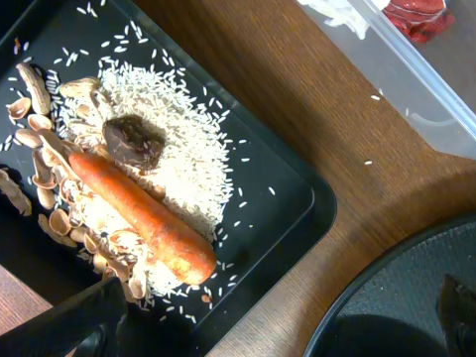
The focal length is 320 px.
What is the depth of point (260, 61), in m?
0.239
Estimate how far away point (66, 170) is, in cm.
23.5
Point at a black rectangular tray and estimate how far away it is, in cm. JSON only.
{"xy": [287, 218], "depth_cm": 25.3}
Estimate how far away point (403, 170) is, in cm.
25.3
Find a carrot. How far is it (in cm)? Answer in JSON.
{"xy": [180, 248], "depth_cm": 22.2}
